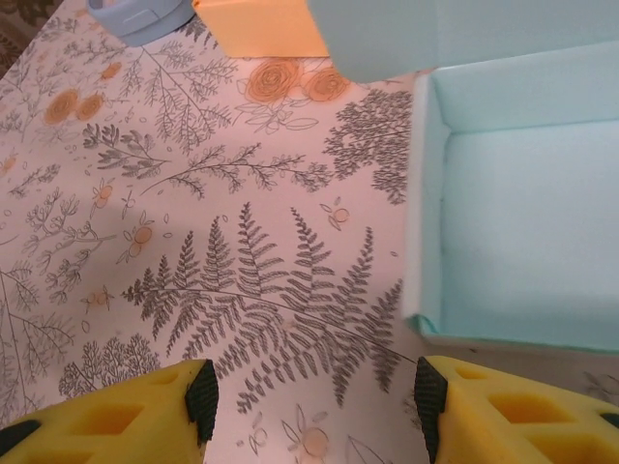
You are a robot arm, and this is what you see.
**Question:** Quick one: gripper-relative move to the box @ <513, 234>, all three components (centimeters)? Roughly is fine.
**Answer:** Travel 8cm right, 1cm up and 7cm forward.

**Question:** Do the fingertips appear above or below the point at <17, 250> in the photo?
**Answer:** In the photo, the fingertips are below the point at <17, 250>.

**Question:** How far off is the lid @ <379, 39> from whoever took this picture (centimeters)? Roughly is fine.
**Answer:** Maybe 13cm.

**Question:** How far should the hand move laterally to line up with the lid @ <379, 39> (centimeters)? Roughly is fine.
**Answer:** Around 2cm right.

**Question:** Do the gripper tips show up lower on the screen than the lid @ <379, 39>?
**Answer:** Yes.

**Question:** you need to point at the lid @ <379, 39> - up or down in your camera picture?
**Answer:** Nudge it up.

